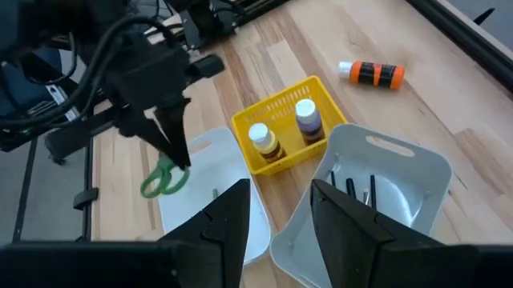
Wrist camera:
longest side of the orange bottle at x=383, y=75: 9.8 centimetres
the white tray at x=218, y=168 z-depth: 45.8 centimetres
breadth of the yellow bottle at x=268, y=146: 3.2 centimetres
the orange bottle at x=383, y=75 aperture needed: 3.1 centimetres
